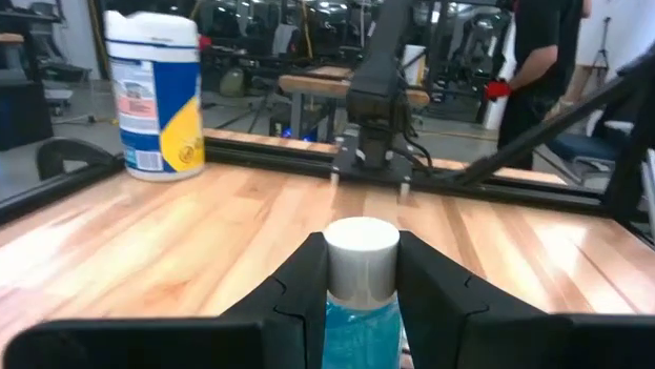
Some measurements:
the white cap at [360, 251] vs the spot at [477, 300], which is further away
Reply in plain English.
Of the white cap at [360, 251] and the spot at [477, 300], the one farther from the camera is the white cap at [360, 251].
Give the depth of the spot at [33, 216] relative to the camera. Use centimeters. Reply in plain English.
The spot at [33, 216] has a depth from the camera of 36.8 cm.
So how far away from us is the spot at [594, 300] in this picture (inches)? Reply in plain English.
In this image, the depth of the spot at [594, 300] is roughly 12.4 in.
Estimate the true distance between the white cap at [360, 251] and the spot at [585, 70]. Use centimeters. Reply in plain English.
The segment joining the white cap at [360, 251] and the spot at [585, 70] has a length of 514.5 cm.
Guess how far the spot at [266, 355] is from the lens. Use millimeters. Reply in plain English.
From the lens, the spot at [266, 355] is about 37 mm away.
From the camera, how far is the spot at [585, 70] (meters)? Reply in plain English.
From the lens, the spot at [585, 70] is about 3.992 m away.
